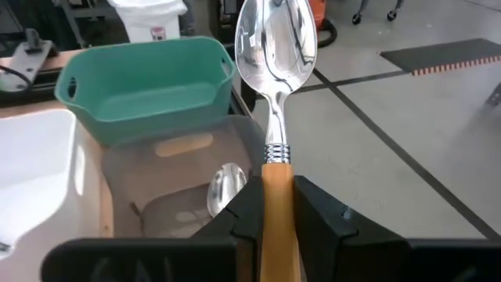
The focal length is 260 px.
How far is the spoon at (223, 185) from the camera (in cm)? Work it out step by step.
Real span ≈ 4.8 cm
Edges: (207, 204), (240, 168)
Apparent span = √((240 - 207)² + (204 - 168)²) = 49 px
Depth = focal length × real span / apparent span = 260 × 4.8 / 49 = 25.5 cm
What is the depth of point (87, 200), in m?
0.226
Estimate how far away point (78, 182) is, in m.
0.218
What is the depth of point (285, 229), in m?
0.092
